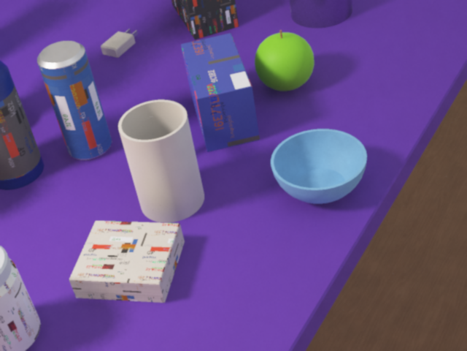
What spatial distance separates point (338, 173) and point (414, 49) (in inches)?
10.26

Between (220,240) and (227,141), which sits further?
(227,141)

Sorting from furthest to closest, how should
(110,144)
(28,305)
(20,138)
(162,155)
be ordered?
(110,144) > (20,138) > (162,155) > (28,305)

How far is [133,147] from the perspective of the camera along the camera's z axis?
78.8 centimetres

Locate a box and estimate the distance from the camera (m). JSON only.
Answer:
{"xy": [128, 261], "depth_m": 0.771}

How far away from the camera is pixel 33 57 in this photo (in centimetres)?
115.0

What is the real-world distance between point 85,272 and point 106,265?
0.02 m

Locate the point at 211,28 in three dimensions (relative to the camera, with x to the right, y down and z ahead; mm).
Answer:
(-31, -204, 1121)

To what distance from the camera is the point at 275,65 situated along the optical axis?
3.136 feet

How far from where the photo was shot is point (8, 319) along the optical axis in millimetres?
703

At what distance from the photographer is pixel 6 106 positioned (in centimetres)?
86.5

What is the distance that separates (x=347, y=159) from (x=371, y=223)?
0.265 ft

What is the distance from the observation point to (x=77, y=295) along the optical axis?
77.8 centimetres

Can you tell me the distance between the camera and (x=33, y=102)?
1.06m

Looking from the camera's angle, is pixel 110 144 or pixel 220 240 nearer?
pixel 220 240

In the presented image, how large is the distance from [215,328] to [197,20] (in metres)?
0.52

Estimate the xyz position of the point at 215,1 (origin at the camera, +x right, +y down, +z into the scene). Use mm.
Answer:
(-24, -235, 1100)

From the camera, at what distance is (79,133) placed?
0.92 meters
